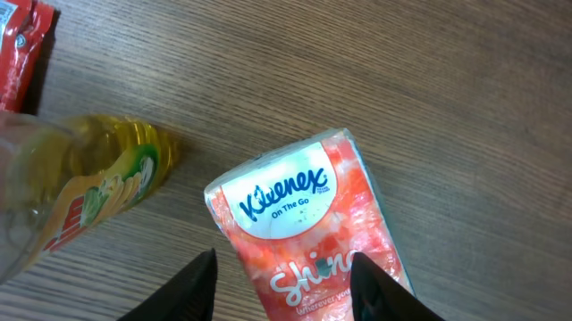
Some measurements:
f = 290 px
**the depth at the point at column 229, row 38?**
193mm

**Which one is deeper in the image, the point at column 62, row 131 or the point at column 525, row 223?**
the point at column 525, row 223

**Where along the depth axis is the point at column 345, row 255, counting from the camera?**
99mm

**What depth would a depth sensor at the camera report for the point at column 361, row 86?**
202mm

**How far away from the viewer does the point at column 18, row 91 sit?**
179mm

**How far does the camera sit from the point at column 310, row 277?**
98mm

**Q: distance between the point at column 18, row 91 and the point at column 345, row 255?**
217mm

